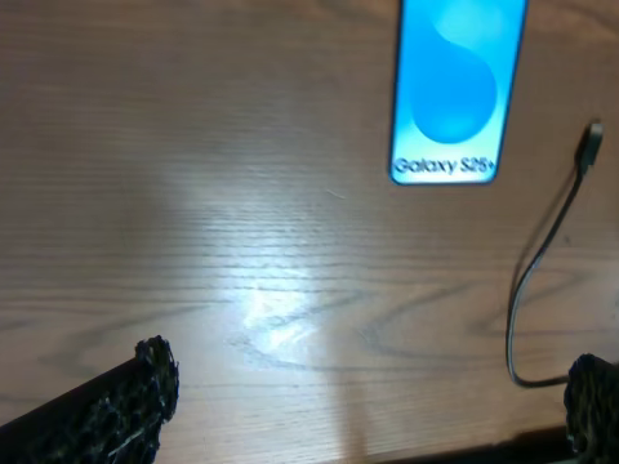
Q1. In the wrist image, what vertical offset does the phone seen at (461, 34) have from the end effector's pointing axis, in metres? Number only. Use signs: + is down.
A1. -0.069

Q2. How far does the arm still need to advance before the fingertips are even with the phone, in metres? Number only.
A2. 0.192

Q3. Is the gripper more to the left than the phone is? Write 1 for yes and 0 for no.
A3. 1

